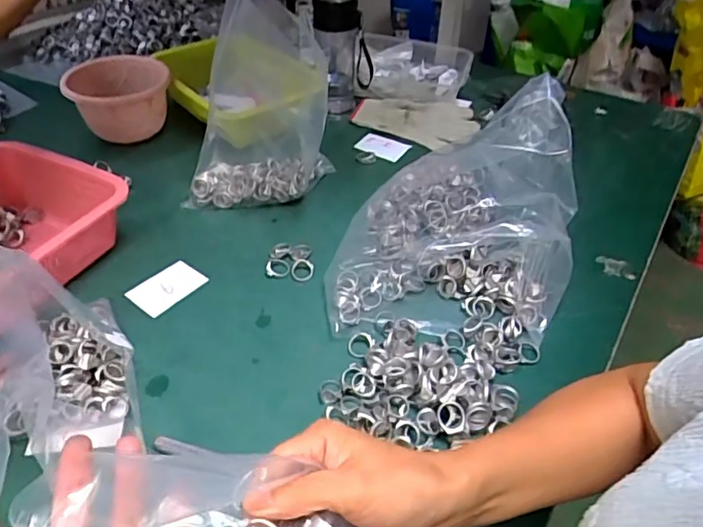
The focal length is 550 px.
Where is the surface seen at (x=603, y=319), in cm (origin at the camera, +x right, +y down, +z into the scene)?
(27.0, 6.0, 58.9)

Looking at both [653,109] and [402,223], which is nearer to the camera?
[402,223]

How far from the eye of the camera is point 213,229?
0.694 meters

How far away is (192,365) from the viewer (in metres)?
0.543

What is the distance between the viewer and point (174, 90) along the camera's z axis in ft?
2.944

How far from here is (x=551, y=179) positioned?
584 mm

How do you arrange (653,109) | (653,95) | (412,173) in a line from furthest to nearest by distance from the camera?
(653,95), (653,109), (412,173)

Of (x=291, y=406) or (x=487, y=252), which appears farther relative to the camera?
(x=487, y=252)

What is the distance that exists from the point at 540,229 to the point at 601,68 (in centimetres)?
139.3

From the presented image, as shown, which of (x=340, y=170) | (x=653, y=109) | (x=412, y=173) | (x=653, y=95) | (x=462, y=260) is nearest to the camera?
(x=462, y=260)

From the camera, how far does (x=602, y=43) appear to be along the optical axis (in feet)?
5.695

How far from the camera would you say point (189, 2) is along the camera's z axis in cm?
122.9

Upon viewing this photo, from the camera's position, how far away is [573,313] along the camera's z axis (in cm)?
59.3

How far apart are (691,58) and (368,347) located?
5.441 feet

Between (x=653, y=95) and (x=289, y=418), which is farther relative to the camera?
(x=653, y=95)

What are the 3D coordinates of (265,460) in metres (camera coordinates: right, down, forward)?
(-0.044, 0.101, 0.284)

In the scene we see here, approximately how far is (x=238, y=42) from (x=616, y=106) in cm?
64.4

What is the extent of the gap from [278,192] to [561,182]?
13.73 inches

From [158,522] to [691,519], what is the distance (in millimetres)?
230

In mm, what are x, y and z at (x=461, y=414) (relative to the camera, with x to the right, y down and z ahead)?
(96, 132, 484)

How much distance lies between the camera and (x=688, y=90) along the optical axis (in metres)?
1.681

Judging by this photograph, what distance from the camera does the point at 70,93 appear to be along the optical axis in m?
0.794

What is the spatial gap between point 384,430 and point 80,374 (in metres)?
0.279
